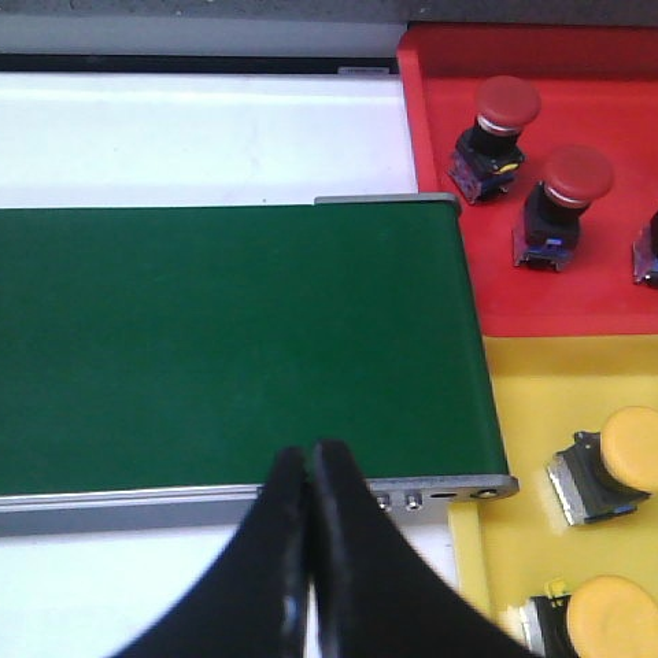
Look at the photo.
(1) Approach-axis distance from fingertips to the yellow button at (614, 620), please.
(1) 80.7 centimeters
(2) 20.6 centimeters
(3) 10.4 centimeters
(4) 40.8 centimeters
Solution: (3) 10.4 centimeters
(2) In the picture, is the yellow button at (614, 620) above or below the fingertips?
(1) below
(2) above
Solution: (1) below
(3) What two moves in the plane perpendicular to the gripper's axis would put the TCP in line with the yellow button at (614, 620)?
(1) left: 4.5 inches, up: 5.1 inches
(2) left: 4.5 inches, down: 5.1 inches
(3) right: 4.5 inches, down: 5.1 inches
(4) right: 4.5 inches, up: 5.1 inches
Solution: (3) right: 4.5 inches, down: 5.1 inches
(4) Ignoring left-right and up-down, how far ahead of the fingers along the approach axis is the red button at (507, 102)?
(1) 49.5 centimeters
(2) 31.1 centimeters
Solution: (2) 31.1 centimeters
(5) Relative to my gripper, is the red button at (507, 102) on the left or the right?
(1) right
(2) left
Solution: (1) right
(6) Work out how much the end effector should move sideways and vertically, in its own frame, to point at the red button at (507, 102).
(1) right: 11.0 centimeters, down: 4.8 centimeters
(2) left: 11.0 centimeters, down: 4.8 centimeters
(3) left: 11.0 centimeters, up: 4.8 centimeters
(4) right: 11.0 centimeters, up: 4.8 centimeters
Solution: (4) right: 11.0 centimeters, up: 4.8 centimeters
